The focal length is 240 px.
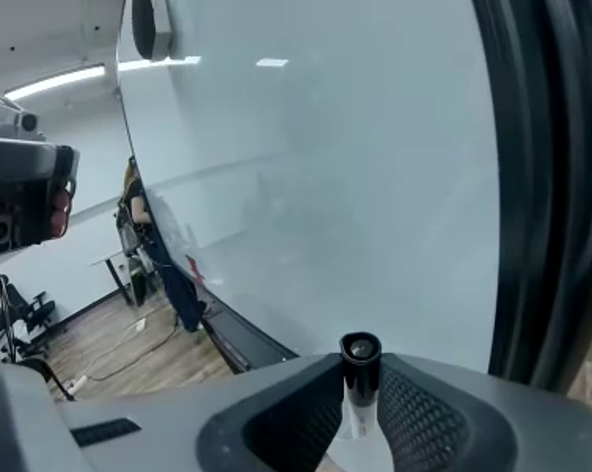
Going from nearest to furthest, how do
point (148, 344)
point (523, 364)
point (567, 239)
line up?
point (567, 239), point (523, 364), point (148, 344)

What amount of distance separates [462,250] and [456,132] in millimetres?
47

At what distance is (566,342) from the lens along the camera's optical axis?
0.153 feet

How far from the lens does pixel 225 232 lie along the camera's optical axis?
0.971ft

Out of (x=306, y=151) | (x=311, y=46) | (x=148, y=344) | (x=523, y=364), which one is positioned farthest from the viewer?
(x=148, y=344)

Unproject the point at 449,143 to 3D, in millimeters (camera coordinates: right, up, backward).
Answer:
(54, 35, -70)

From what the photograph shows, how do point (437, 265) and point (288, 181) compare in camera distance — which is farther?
point (288, 181)

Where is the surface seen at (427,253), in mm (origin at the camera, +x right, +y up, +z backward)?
(58, -8, -94)

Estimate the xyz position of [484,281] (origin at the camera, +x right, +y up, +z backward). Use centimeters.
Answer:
(7.6, -1.9, -7.6)

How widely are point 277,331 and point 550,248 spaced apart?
0.307 meters

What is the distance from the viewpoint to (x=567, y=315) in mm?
45

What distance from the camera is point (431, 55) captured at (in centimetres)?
6.3

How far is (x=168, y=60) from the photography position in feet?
0.875

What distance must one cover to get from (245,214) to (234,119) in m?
0.084

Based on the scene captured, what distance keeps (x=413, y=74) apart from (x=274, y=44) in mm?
91

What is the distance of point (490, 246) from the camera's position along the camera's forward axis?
6.9 centimetres

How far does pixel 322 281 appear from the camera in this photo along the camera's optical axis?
0.170 metres

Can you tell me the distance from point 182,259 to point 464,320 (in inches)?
30.13

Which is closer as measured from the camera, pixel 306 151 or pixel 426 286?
pixel 426 286

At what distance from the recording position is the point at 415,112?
0.250 feet

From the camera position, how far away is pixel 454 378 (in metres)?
0.061

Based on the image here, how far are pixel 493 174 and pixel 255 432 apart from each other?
11.0 cm

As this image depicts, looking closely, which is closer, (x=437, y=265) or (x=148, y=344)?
(x=437, y=265)
